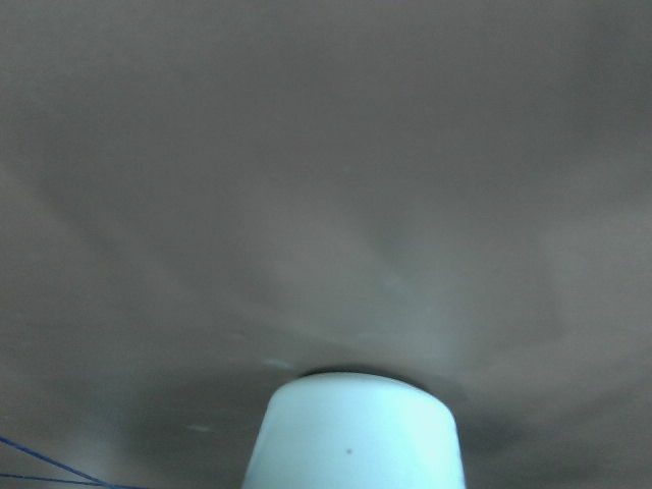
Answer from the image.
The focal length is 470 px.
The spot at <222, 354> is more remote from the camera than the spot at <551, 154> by 7 centimeters.
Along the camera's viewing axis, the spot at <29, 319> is 14 centimeters out.
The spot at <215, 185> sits 8 centimeters from the camera.
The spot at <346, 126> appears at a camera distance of 7 centimeters.
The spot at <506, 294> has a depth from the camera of 10 centimeters.
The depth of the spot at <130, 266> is 11 centimeters.
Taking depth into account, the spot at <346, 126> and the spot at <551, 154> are 3 centimeters apart.
